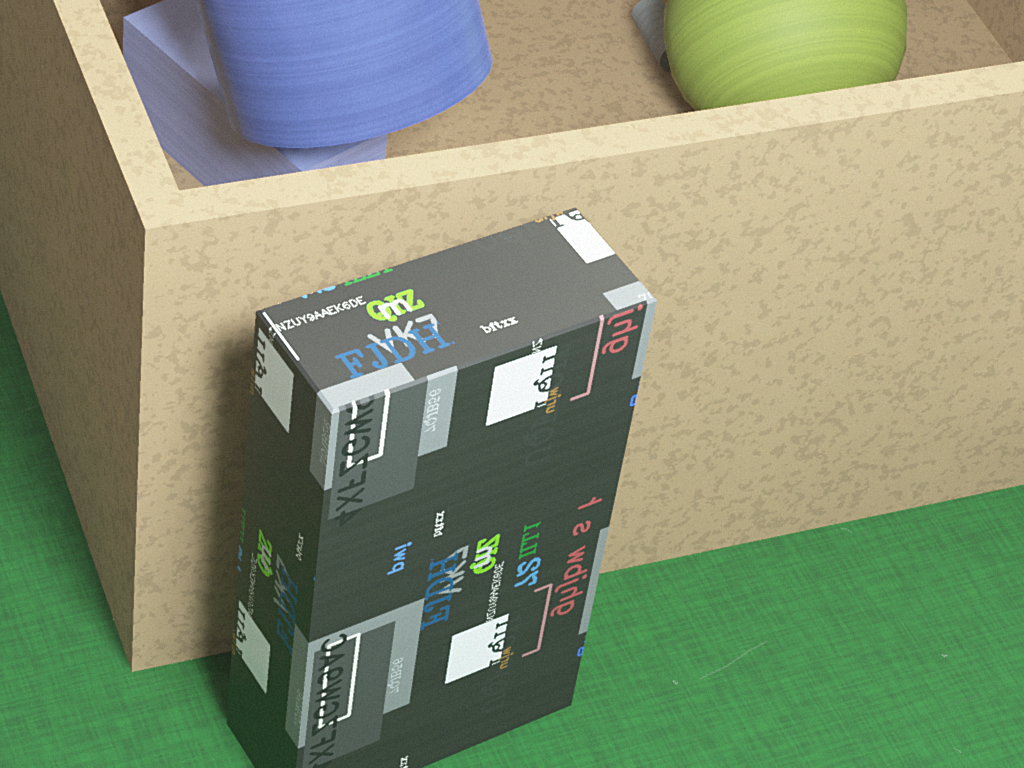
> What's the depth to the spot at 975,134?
around 29.5 inches
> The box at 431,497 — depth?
around 27.0 inches
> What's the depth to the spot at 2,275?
around 34.6 inches
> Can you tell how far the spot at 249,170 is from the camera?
around 35.5 inches
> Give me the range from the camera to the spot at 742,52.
around 36.3 inches
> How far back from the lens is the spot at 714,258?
around 29.4 inches
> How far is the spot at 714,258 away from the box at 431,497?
around 4.6 inches
